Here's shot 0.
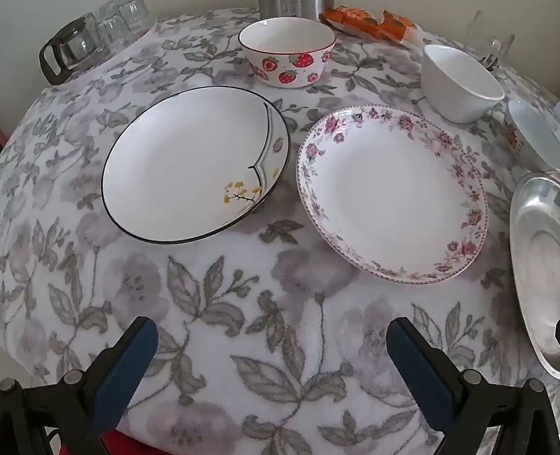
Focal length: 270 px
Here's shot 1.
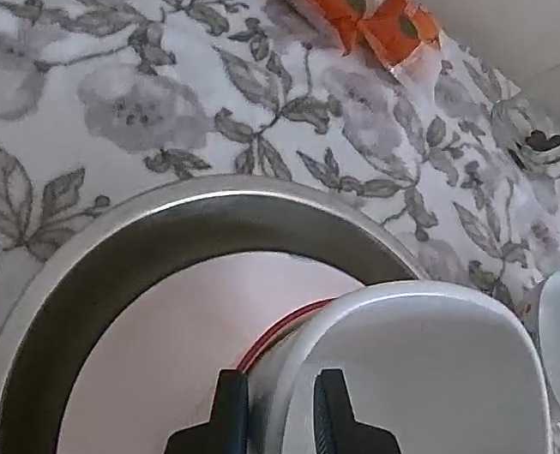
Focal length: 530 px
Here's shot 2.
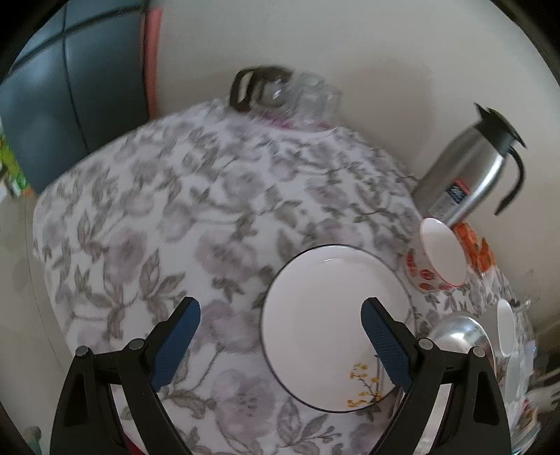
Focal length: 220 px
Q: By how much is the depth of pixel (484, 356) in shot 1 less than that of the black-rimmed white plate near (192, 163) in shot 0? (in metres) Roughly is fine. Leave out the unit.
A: 0.09
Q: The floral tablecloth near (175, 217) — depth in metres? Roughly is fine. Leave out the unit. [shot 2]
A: 0.25
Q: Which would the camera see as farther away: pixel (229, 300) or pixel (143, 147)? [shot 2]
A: pixel (143, 147)
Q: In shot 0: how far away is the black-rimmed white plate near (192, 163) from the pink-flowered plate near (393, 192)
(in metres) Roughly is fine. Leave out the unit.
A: 0.19
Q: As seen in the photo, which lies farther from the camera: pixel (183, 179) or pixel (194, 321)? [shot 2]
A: pixel (183, 179)
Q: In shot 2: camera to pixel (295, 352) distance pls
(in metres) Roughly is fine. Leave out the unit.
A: 0.19
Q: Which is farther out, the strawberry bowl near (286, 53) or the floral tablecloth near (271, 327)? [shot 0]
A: strawberry bowl
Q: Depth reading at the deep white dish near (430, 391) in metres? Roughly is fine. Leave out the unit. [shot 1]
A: 0.17
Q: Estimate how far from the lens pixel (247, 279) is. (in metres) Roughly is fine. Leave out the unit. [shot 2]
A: 0.23
